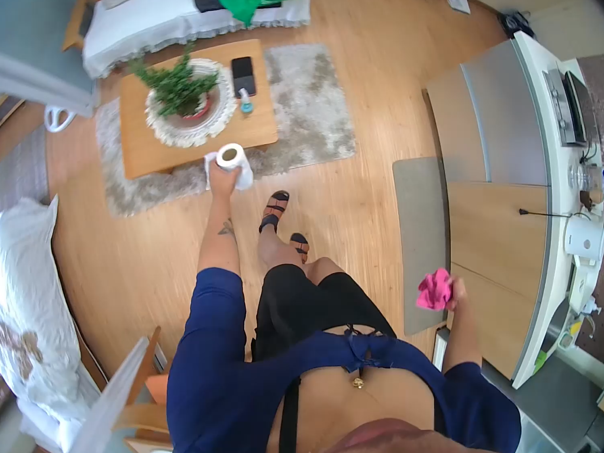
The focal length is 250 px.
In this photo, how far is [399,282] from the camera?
4.542 ft

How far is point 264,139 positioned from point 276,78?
55.4 cm

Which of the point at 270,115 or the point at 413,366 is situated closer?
the point at 413,366

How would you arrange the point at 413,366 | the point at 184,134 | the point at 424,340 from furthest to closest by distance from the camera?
the point at 424,340
the point at 184,134
the point at 413,366

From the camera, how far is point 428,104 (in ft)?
3.83

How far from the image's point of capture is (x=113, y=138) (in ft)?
3.27

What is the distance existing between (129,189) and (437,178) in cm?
171.0

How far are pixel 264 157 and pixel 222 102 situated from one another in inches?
16.70

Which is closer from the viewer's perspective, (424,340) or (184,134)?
(184,134)

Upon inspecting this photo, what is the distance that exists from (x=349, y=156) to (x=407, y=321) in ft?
3.59

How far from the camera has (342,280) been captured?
2.427 feet

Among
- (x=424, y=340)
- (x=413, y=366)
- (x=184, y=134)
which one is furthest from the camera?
(x=424, y=340)

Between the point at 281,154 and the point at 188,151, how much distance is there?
1.654 feet

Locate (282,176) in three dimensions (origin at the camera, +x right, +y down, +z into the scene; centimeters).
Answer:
(-9.3, -24.2, 119.7)

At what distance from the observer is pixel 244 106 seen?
0.70 meters

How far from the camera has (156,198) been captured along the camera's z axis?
1105mm

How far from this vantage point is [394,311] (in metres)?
1.41

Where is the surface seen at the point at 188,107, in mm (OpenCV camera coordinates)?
(-365, -389, 680)

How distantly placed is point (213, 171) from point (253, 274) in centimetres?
79.0

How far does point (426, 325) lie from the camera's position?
1.46 meters

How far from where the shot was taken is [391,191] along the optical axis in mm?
1289

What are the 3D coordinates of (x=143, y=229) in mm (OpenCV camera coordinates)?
(-839, 11, 1128)
